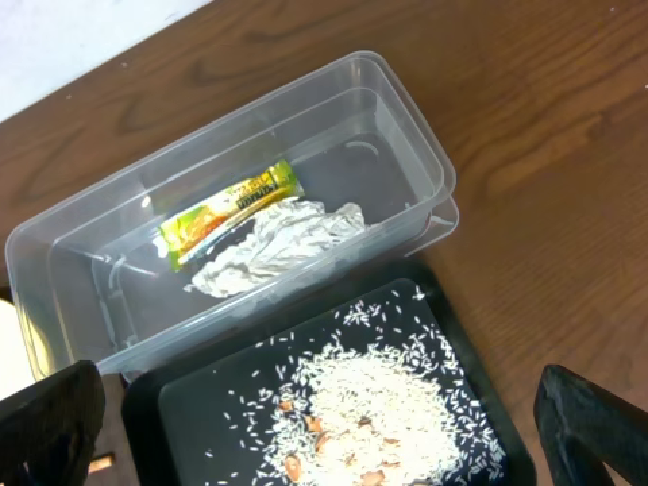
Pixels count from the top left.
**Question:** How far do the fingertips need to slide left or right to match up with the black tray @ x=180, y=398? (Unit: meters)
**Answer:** Left 0.116 m.

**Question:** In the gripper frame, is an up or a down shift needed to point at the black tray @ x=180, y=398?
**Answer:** Down.

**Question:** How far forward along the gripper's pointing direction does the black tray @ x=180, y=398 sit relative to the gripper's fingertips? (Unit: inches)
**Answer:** About 8.4 in.

